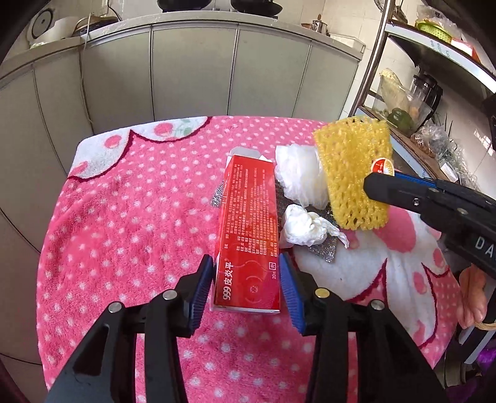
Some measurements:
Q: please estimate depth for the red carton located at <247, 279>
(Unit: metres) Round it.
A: 0.11
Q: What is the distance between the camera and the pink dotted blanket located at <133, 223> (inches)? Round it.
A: 6
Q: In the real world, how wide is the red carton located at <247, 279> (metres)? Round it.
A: 0.04
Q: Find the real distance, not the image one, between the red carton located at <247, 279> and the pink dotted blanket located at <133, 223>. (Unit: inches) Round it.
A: 5
